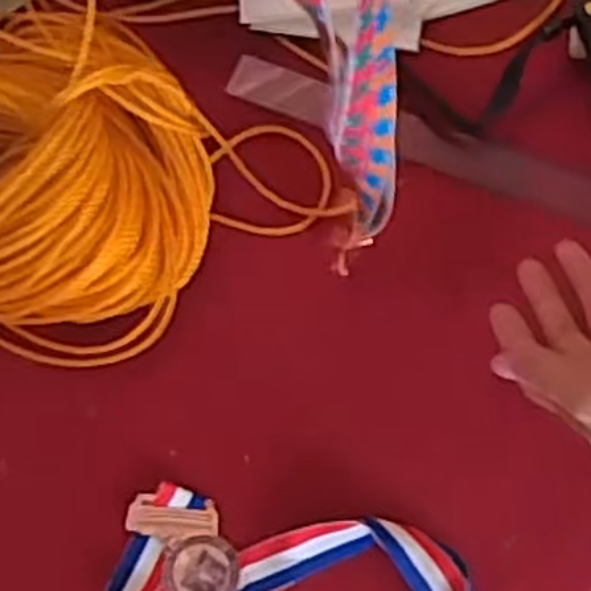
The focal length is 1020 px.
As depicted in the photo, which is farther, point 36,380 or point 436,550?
point 36,380

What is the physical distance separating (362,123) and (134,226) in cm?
17.5

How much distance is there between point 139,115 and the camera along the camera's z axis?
55.8cm

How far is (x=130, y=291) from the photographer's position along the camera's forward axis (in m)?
0.565

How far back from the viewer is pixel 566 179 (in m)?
0.573

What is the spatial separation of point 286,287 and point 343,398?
0.072m

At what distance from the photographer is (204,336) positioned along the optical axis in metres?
0.572

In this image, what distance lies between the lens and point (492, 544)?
0.523 m

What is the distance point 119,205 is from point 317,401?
147 mm

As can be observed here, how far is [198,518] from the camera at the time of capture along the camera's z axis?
544 millimetres

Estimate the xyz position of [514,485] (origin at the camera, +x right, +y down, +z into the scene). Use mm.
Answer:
(117, 102, 531)

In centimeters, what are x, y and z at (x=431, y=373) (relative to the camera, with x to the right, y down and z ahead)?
(7.6, 4.3, 55.8)

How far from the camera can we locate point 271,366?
1.857 ft

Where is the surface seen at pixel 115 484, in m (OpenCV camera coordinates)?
(-0.094, 0.101, 0.555)

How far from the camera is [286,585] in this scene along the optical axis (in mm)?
528

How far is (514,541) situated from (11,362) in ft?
0.939

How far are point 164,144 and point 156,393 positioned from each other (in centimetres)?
13.6

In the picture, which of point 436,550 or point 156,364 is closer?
point 436,550

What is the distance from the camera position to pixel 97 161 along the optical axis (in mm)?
535

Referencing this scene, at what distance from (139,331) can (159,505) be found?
96mm

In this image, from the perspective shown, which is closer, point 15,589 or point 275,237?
point 15,589
